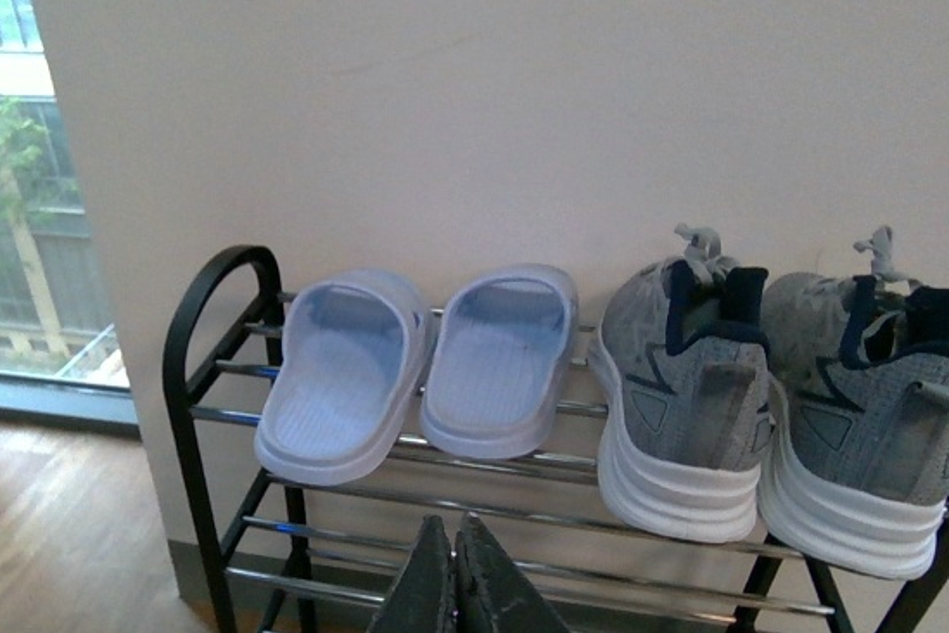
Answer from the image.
The lateral correction needed for the grey sneaker at (678, 362) is to the right.
To line the gripper up with the slipper at (509, 324), it needs to move 71 millimeters right.
